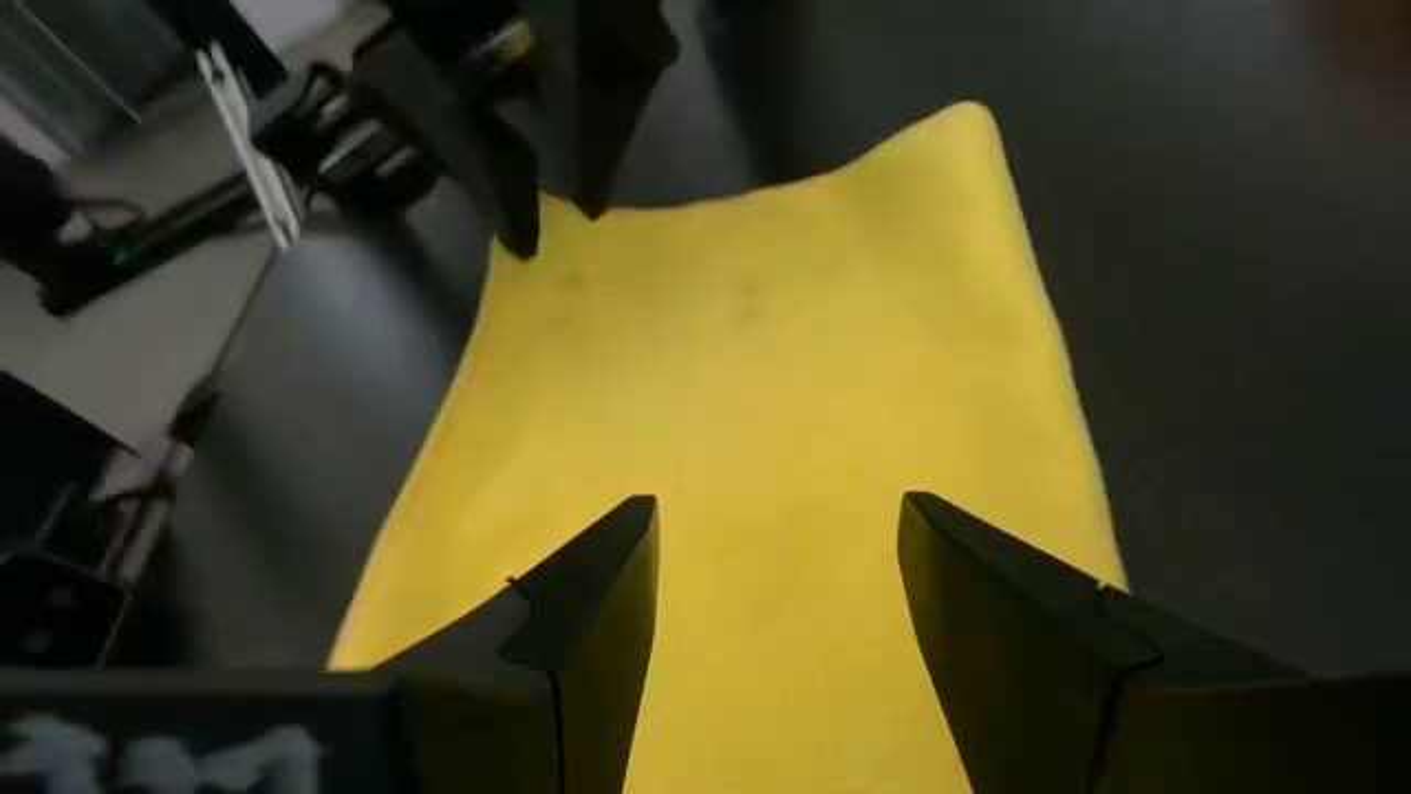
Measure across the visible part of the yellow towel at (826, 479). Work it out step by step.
Physical size ≈ 21.7 cm
Opposite edges: (359, 589), (1080, 420)
Size in pixels = √((1080 - 359)² + (589 - 420)²) = 741 px
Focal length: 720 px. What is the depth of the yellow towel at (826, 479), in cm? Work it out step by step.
Depth = focal length × physical size / size in pixels = 720 × 21.7 / 741 = 21.1 cm
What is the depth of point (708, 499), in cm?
20.1
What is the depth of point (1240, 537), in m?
0.14
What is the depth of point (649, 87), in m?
0.24
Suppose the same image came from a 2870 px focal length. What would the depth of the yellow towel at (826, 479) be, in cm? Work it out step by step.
Depth = focal length × physical size / size in pixels = 2870 × 21.7 / 741 = 84.0 cm
